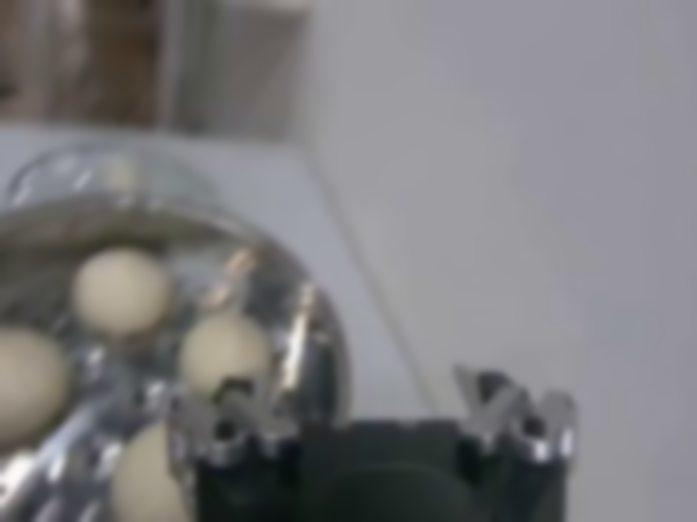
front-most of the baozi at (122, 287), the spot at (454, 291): the baozi at (122, 287)
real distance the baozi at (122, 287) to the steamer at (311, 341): 15.6 cm
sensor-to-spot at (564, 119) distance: 46.1 cm
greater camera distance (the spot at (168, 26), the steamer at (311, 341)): the spot at (168, 26)
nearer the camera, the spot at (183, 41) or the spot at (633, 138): the spot at (633, 138)
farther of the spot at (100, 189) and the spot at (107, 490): the spot at (100, 189)
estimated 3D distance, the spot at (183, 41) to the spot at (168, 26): 6.8 cm
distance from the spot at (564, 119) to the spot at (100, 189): 61.5 cm
